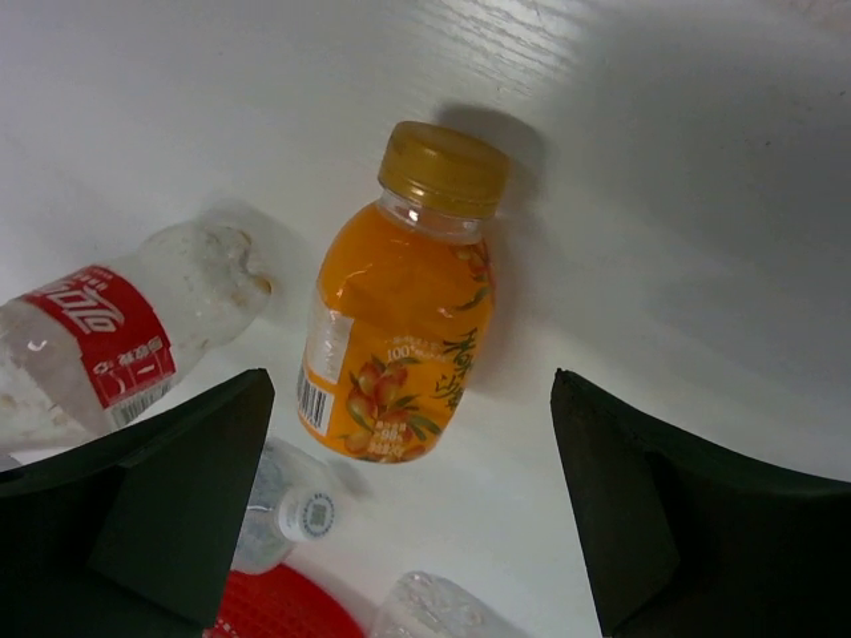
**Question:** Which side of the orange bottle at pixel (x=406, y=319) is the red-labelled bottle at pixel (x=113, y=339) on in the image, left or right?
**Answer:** Left.

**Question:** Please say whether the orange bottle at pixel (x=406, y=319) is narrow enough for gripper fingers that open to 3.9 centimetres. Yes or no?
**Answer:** No.

